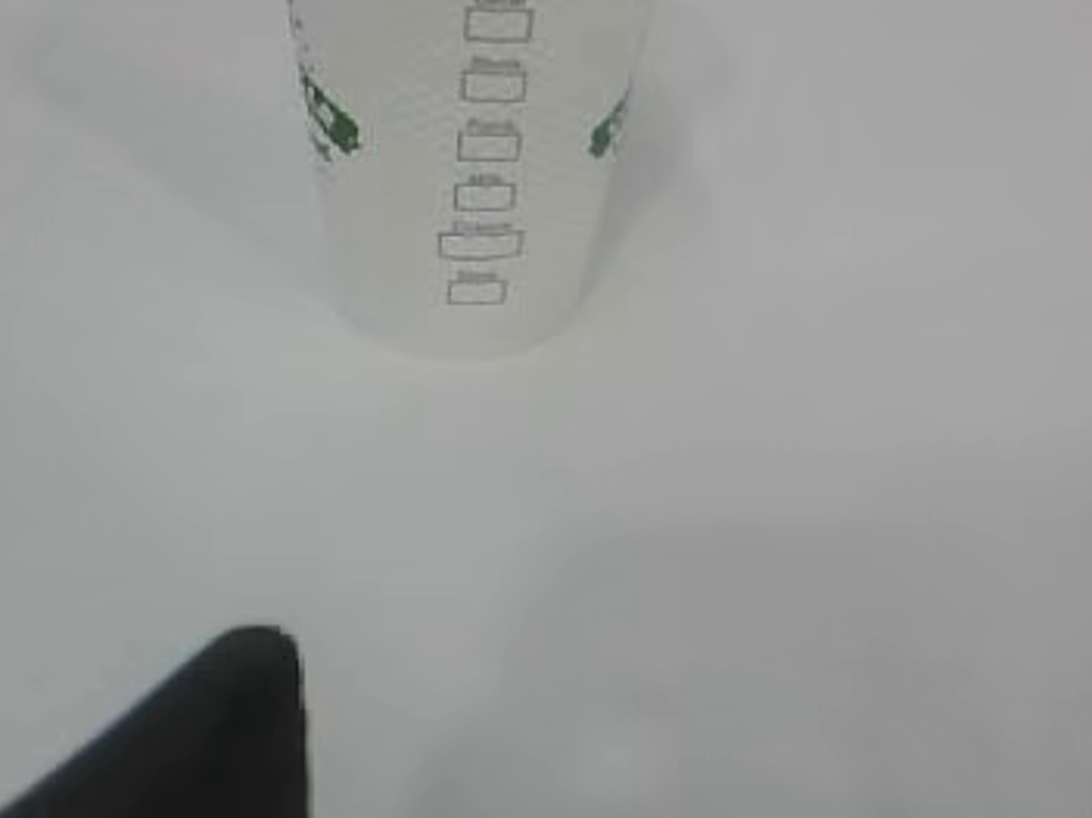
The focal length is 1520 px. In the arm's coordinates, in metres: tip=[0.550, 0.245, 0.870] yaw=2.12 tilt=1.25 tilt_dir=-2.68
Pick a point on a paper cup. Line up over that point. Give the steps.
Paper cup: pixel (477, 26)
Where the gripper would land: below the image
Error right in the image ≈ -0.033 m
Error up in the image ≈ 0.175 m
Image right, in the arm's axes = (cos(yaw), sin(yaw)) = (cos(2.12), sin(2.12)) = (-0.522, 0.853)
Image up, in the arm's axes = (-sin(yaw), cos(yaw)) = (-0.853, -0.522)
Move = error right · image right + error up · image up = -0.033 · (-0.522, 0.853) + 0.175 · (-0.853, -0.522) = (-0.132, -0.119) m
New position = tip + move = (0.550, 0.245) + (-0.132, -0.119) = (0.418, 0.126) m
Length of the move = √((-0.132)² + (-0.119)²) = 0.178 m
Lined up already (within 0.02 m)? 0.178 ≥ 0.02, so no
